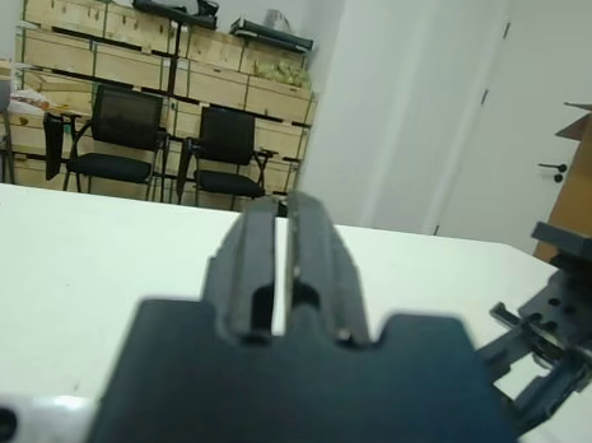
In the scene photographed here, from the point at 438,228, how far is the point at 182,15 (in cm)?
271.1

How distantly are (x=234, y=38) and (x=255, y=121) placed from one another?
0.604m

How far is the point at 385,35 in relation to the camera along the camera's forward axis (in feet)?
9.935

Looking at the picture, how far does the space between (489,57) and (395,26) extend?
0.901 meters

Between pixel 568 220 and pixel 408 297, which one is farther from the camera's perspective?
pixel 568 220

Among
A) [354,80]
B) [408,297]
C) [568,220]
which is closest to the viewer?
[408,297]

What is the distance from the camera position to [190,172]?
105.91 inches

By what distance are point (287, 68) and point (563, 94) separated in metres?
1.923

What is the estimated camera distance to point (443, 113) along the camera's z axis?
3.329 metres

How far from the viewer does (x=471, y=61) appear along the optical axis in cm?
325.5

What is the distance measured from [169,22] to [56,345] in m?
2.901

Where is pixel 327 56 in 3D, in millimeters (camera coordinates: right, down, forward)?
(246, -1292, 3022)

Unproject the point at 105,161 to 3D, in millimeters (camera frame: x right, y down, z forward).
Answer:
(-1197, -380, 2313)

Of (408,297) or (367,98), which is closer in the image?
(408,297)

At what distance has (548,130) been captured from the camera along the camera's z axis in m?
2.677

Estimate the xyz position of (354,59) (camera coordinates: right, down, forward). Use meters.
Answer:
(0.454, -1.266, 3.021)

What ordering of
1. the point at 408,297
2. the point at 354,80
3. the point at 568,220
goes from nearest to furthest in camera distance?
the point at 408,297 < the point at 568,220 < the point at 354,80

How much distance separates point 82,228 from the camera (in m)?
0.524

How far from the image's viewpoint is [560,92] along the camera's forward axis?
2.618 m

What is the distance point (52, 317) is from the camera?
31.8cm

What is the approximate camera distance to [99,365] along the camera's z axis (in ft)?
0.904

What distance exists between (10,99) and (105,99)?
2.338 feet
